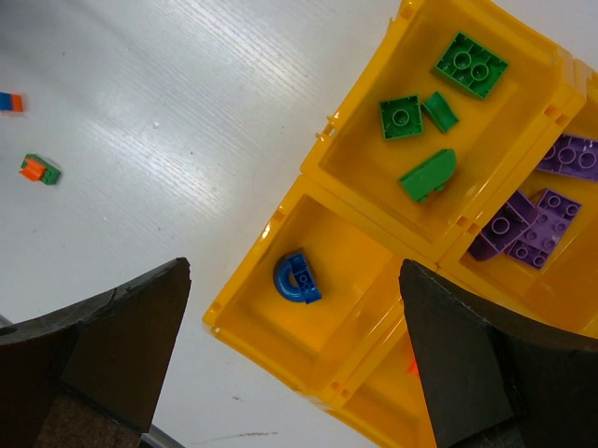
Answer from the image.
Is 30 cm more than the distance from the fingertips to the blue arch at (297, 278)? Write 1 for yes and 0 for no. 1
